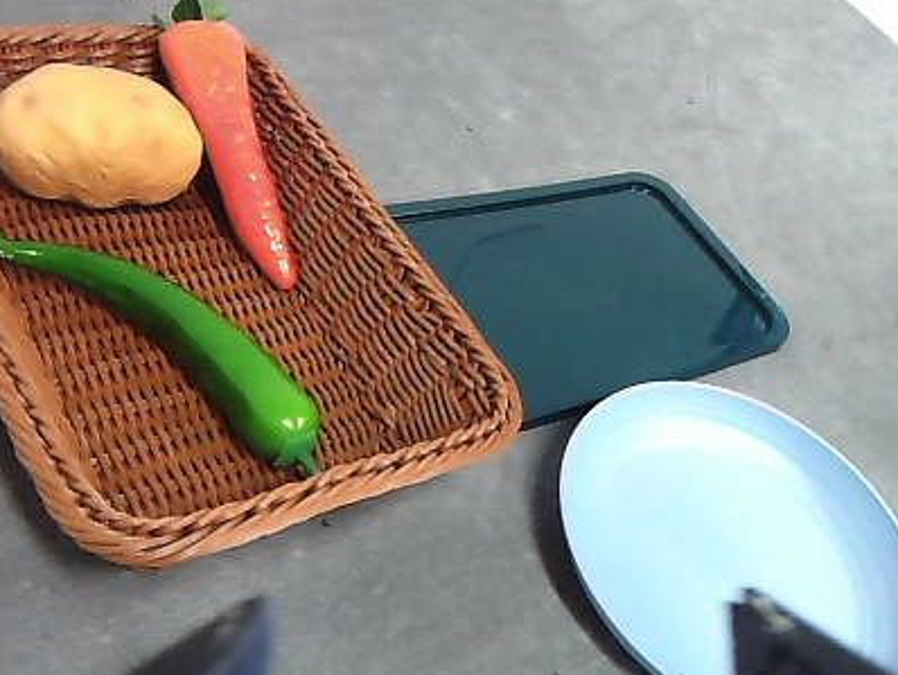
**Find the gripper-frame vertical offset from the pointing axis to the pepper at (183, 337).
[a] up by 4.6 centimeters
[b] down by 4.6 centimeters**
[b] down by 4.6 centimeters

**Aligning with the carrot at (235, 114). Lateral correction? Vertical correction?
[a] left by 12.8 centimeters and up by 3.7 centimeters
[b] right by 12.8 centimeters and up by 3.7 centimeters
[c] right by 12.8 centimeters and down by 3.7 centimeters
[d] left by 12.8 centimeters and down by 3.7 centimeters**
[a] left by 12.8 centimeters and up by 3.7 centimeters

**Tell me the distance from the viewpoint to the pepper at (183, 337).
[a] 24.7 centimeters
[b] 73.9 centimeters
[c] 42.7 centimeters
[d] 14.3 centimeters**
[c] 42.7 centimeters

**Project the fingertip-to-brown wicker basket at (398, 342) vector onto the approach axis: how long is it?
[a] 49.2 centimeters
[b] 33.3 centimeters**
[b] 33.3 centimeters

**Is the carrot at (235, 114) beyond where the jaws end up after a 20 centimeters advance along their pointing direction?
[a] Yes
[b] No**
[a] Yes

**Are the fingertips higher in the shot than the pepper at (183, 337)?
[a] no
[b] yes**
[a] no

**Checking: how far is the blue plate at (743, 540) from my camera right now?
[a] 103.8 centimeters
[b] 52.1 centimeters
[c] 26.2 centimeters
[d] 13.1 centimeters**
[b] 52.1 centimeters

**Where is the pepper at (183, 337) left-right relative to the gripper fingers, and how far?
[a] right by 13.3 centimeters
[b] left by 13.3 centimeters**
[b] left by 13.3 centimeters

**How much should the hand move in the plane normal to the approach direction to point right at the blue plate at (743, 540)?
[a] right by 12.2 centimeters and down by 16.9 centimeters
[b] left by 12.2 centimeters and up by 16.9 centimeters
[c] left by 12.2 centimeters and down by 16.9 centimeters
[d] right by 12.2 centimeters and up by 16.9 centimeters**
[a] right by 12.2 centimeters and down by 16.9 centimeters

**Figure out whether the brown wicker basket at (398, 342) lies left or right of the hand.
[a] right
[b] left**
[b] left

